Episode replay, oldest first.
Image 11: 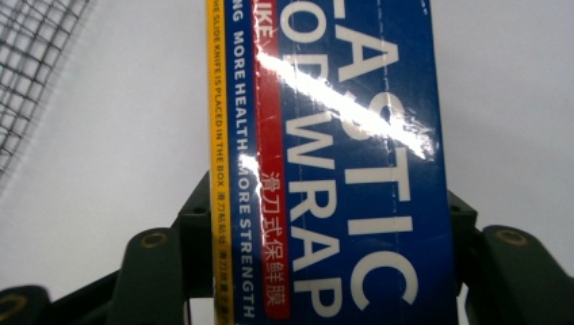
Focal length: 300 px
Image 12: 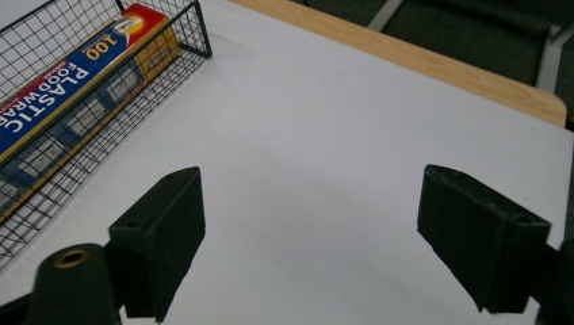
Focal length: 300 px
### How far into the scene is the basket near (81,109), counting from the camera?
approximately 11.2 inches

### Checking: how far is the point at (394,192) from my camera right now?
approximately 11.8 inches

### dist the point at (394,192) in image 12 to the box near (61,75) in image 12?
approximately 13.9 inches

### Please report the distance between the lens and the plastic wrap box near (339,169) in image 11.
approximately 2.5 inches

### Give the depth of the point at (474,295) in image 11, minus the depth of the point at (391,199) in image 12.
-8.9 inches

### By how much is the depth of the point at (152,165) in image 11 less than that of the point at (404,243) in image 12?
3.1 inches

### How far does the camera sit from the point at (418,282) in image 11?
approximately 2.5 inches

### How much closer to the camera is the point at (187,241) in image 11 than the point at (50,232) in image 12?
7.8 inches

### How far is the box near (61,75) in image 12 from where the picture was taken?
approximately 11.4 inches

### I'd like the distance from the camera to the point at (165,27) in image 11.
approximately 8.0 inches

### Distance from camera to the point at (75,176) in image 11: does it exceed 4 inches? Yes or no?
yes

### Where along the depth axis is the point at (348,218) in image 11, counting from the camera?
approximately 2.5 inches

